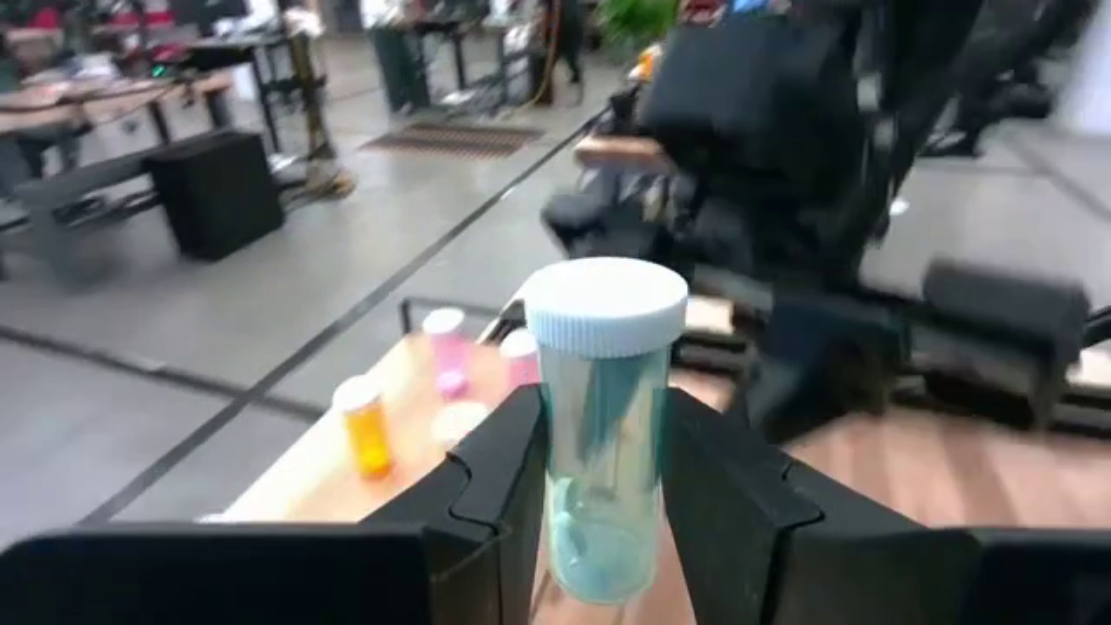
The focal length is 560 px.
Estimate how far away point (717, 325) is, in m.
0.75
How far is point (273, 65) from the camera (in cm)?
409.7
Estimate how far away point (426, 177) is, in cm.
403.1
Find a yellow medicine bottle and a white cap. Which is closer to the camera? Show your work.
Yellow medicine bottle: at (356, 400), depth: about 32.8 cm
White cap: at (603, 302), depth: about 9.0 cm
Compare the depths: 9.0 < 32.8
Closer to the camera: white cap
